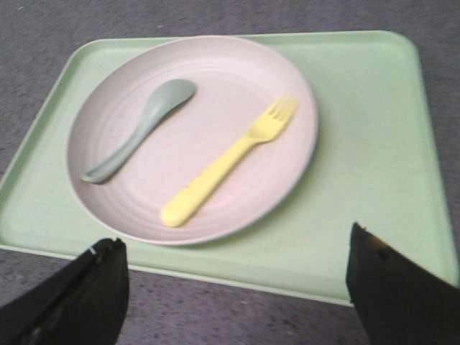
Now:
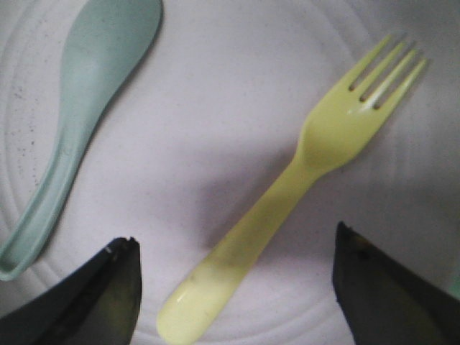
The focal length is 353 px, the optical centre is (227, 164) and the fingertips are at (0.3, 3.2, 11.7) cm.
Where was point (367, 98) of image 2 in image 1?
[276, 117]
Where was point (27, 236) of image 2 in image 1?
[103, 168]
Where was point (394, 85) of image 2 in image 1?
[286, 111]
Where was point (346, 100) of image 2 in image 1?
[267, 118]
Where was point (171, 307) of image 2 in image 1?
[171, 203]
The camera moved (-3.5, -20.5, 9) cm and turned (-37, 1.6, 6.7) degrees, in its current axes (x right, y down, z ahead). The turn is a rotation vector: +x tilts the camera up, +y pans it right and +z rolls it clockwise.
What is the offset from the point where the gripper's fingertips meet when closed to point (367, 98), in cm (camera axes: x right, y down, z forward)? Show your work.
Same point in image 1: (276, 117)
Lens distortion: small
Corrected for the turn = (276, 117) rotated by (37, -1.6, -6.7) degrees = (258, -191)
Parallax in y = -191 − 98 = -289 px
Pixels from centre = -191 − 164 = -355 px
Depth = (focal length × move down − pixels from centre × move ahead) / parallax = (353 × (-20.5) − (-355) × 9) / (-289) = (-7236.5 − (-3195)) / (-289) = -4041.5 / (-289) = 14.0 cm
Right of the camera = (x − centre x) × depth / focal length = (367 − 227) × 14.0 / 353 = 5.6 cm
Down from the camera = (y − centre y) × depth / focal length = (98 − 164) × 14.0 / 353 = -2.6 cm
Offset = (right, down, depth) − fingertips = (5.6, -2.6, 14.0) − (0.3, 3.2, 11.7) = (5.3, -5.8, 2.3) cm
Would closing now pinch that exact spot? no
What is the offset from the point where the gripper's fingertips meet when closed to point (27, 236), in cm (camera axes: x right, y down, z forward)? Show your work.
Same point in image 1: (103, 168)
Lens distortion: small
Corrected for the turn = (103, 168) rotated by (37, -1.6, -6.7) degrees = (48, -75)
Parallax in y = -75 − 236 = -311 px
Pixels from centre = -75 − 164 = -239 px
Depth = (focal length × move down − pixels from centre × move ahead) / parallax = (353 × (-20.5) − (-239) × 9) / (-311) = (-7236.5 − (-2151)) / (-311) = -5085.5 / (-311) = 16.4 cm
Right of the camera = (x − centre x) × depth / focal length = (27 − 227) × 16.4 / 353 = -9.3 cm
Down from the camera = (y − centre y) × depth / focal length = (236 − 164) × 16.4 / 353 = 3.3 cm
Offset = (right, down, depth) − fingertips = (-9.3, 3.3, 16.4) − (0.3, 3.2, 11.7) = (-9.6, 0.1, 4.7) cm
Would closing now pinch that exact spot? no
